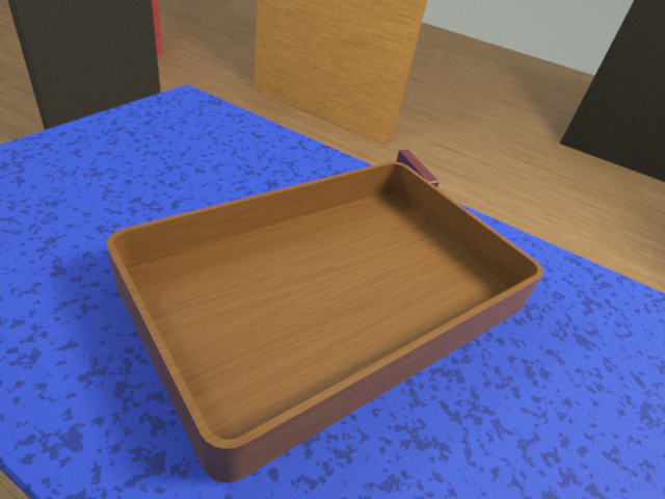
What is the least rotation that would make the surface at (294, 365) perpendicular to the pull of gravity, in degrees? 0
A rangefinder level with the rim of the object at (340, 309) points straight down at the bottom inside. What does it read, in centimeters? 4.4
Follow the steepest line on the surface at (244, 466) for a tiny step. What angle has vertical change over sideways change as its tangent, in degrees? 90
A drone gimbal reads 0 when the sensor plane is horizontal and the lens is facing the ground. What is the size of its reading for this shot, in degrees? 50
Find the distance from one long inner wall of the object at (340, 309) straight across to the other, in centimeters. 22.4
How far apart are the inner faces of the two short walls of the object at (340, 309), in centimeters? 35.0
